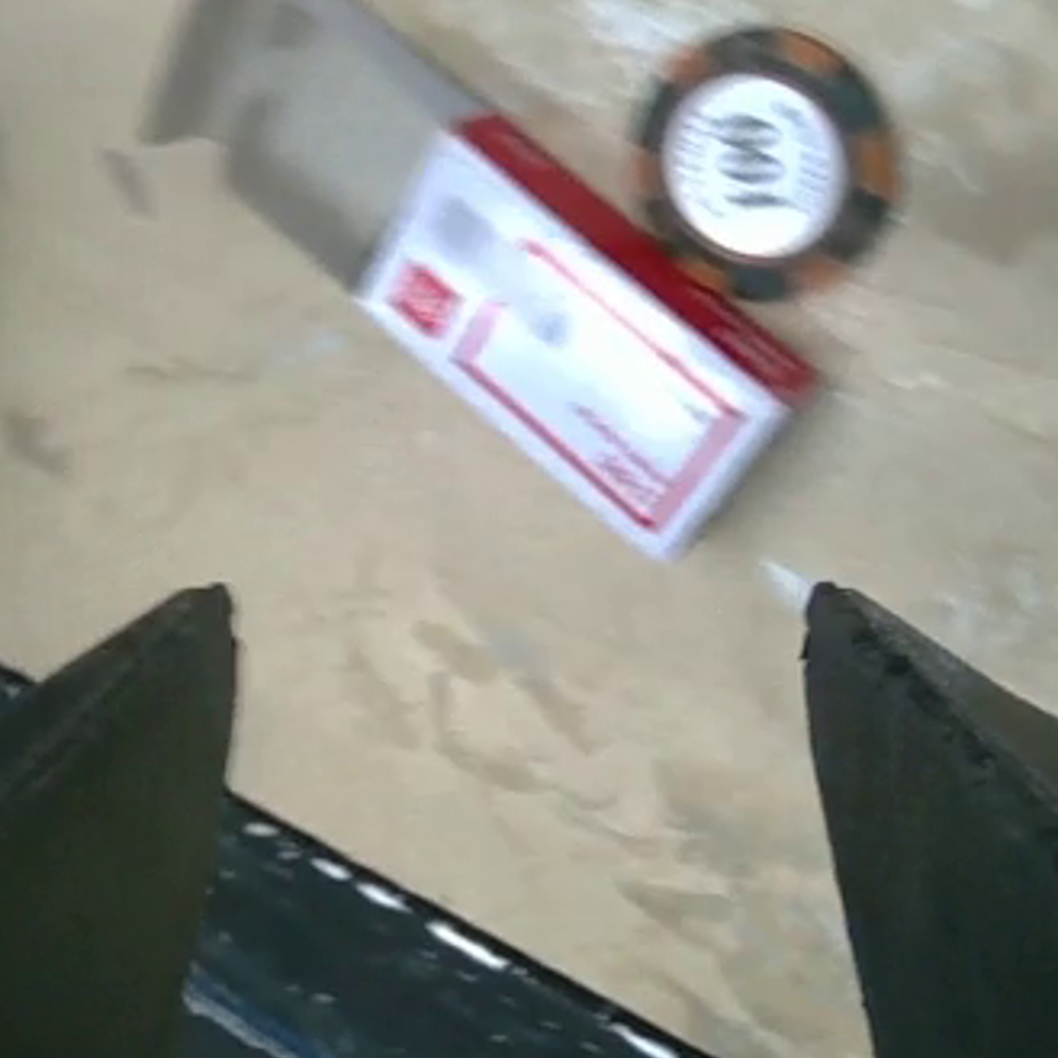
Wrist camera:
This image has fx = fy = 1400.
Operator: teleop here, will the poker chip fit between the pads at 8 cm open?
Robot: Yes.
